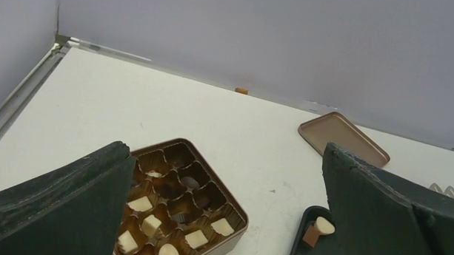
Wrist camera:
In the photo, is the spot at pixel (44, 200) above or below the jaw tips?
below
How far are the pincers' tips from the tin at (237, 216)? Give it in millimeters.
336
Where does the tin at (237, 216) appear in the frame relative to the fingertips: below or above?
below
